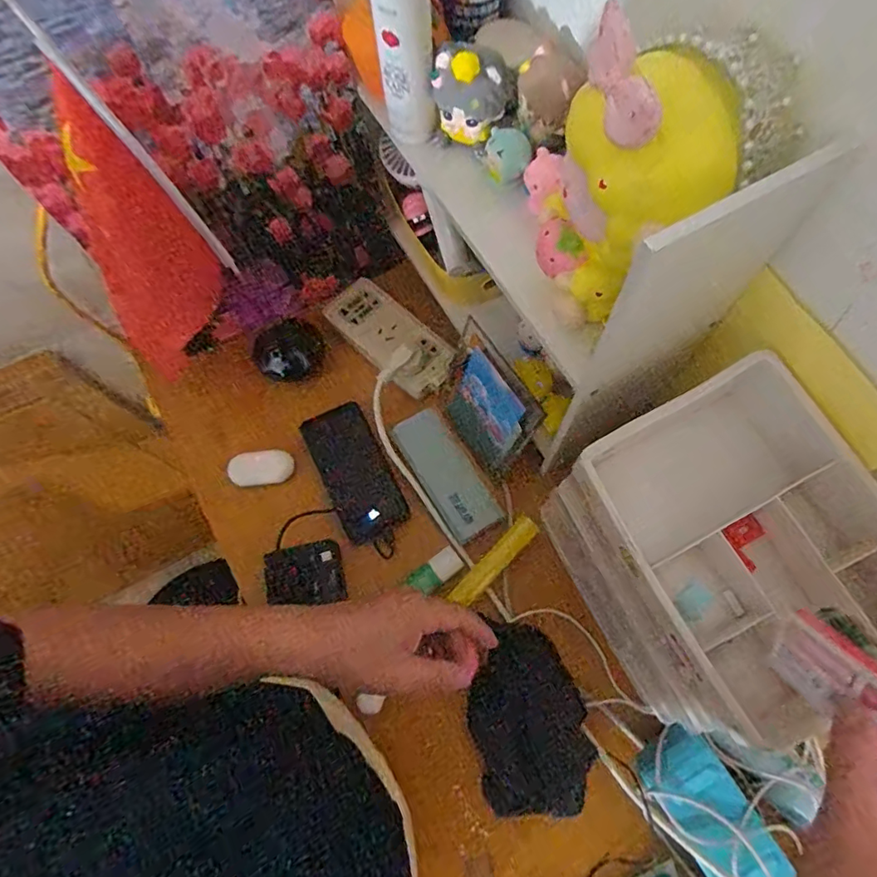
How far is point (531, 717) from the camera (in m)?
0.50
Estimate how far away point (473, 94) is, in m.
0.43
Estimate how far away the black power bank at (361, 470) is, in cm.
60.2
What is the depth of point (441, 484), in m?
0.59
